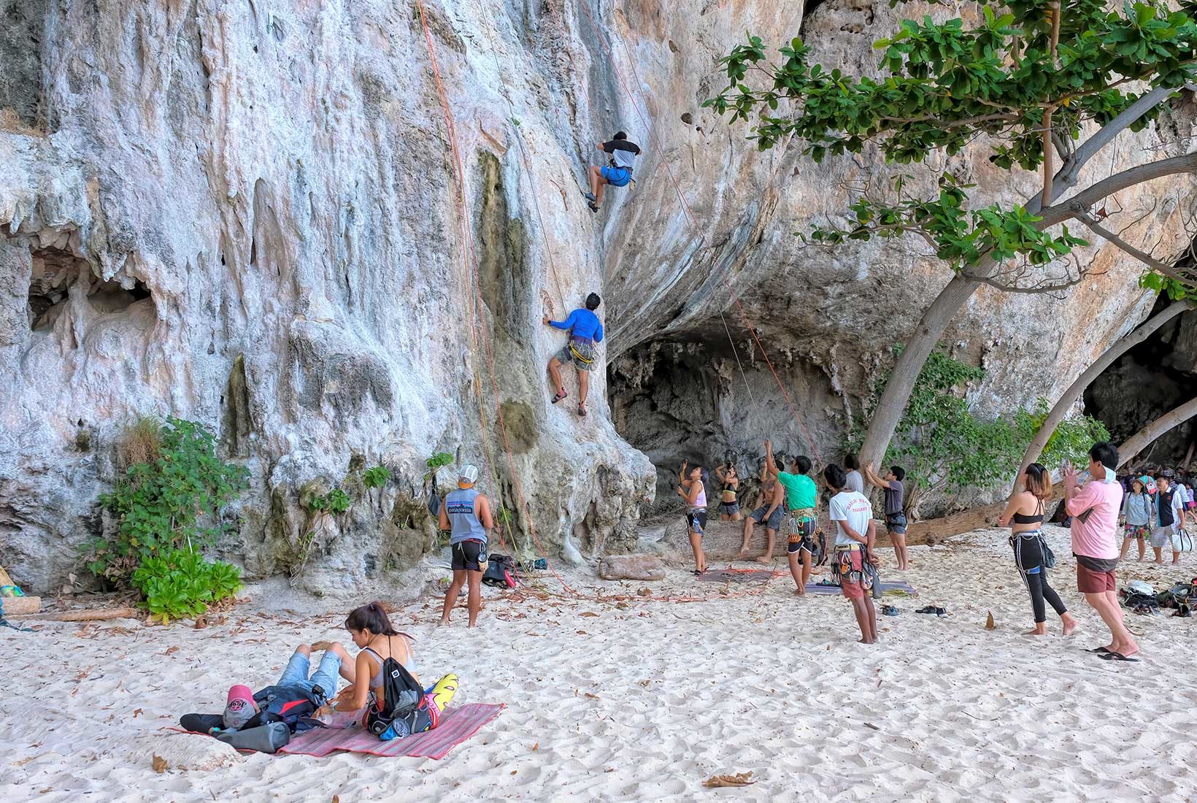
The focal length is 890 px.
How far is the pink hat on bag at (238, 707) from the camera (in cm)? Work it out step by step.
Endpoints: (241, 684), (241, 729)
Actual span: about 22.4 cm
Span in the image = 729 - 684 = 45 px
Depth = focal length * actual span / span in the image = 890 * 22.4 / 45 = 443.0 cm
